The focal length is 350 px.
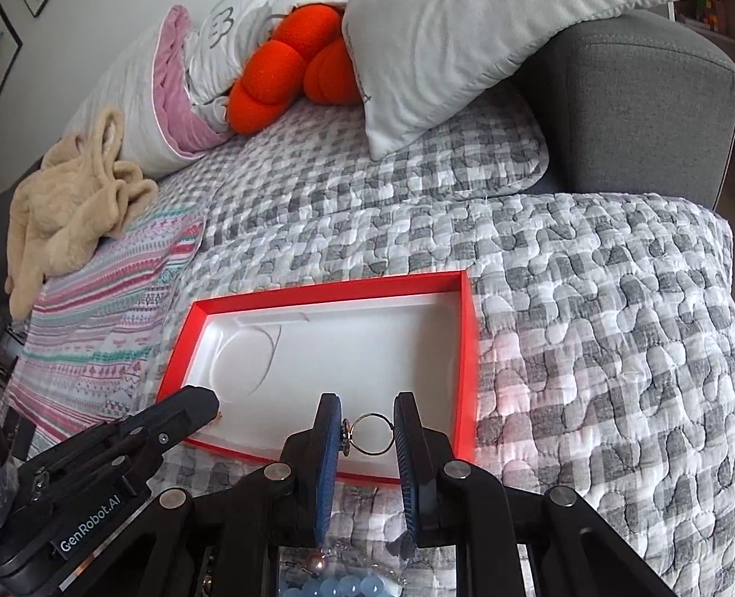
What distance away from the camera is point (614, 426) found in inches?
5.24

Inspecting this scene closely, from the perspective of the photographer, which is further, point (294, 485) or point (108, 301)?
point (108, 301)

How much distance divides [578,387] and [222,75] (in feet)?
2.88

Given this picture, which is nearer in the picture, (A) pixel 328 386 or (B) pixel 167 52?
(A) pixel 328 386

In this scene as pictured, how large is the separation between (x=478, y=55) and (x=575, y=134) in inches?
4.18

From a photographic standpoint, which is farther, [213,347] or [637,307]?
[213,347]

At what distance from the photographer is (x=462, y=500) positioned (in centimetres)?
6.5

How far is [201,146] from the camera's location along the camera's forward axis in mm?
721

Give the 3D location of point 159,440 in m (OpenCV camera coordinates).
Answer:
(-0.094, 0.063, 0.127)

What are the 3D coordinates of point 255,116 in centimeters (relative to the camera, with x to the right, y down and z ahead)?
(-21.9, -36.0, 59.4)

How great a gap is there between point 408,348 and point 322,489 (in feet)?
0.32

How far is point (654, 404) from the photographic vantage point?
0.13 metres

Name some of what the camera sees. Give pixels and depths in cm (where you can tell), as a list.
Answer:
- thin metal ring (374,432)
- quilted bed (605,385): 14.7 cm
- red box (467,363): 13.2 cm

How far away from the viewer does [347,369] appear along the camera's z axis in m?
0.17

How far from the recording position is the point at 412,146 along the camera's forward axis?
1.202ft

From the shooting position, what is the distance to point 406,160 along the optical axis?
0.35 meters

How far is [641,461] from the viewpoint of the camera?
0.382 feet

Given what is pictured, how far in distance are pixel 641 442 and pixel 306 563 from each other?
18.4 centimetres
